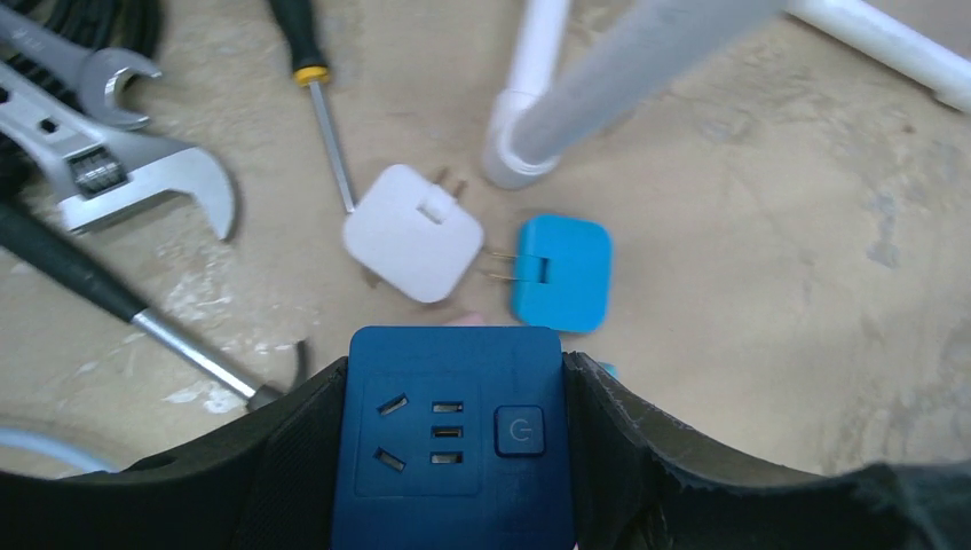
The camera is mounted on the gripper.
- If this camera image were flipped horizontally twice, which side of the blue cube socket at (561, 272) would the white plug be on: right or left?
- left
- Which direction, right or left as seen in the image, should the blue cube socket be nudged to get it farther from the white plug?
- right
